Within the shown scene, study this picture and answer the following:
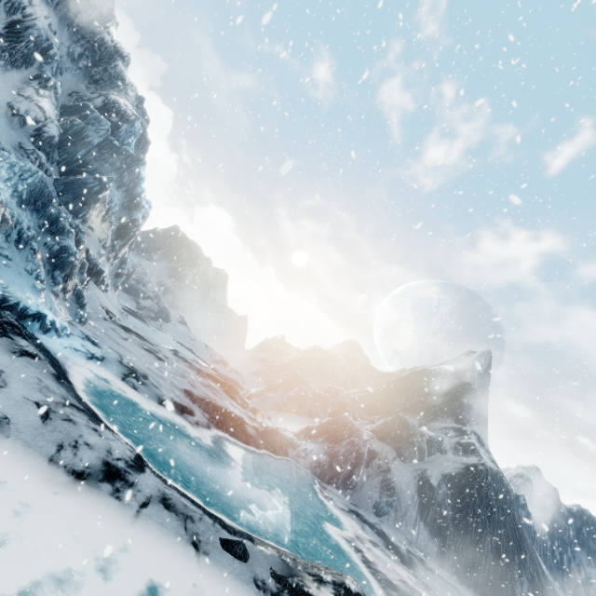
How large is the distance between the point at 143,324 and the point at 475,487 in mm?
45127

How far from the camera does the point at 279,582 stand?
704 cm

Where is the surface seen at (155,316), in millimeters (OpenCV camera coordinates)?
(-28400, 3631, 59594)

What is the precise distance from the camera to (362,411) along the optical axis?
47969mm

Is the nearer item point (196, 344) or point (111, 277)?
point (111, 277)

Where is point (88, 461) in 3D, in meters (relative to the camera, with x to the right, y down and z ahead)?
(-4.49, 3.50, 6.38)

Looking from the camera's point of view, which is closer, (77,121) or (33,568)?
(33,568)

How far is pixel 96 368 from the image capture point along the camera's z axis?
1271 cm

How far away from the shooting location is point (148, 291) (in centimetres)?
6250

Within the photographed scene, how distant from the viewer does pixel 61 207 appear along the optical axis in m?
16.9

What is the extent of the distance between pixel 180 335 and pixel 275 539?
5575 centimetres

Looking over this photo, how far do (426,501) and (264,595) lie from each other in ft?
90.1

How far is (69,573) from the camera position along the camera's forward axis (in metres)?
4.50

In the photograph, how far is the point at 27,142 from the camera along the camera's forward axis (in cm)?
2223

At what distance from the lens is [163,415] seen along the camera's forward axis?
13.2 metres

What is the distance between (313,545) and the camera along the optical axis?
12.1 m

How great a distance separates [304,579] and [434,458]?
32649 millimetres

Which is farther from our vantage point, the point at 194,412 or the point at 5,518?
the point at 194,412

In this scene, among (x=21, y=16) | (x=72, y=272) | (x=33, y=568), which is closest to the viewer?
(x=33, y=568)

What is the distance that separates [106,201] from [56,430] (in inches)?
1117

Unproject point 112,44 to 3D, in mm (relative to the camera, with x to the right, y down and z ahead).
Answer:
(-21567, -29459, 34594)

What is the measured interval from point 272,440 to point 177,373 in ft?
29.2

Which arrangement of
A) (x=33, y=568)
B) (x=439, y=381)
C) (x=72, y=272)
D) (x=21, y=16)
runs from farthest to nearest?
1. (x=439, y=381)
2. (x=21, y=16)
3. (x=72, y=272)
4. (x=33, y=568)
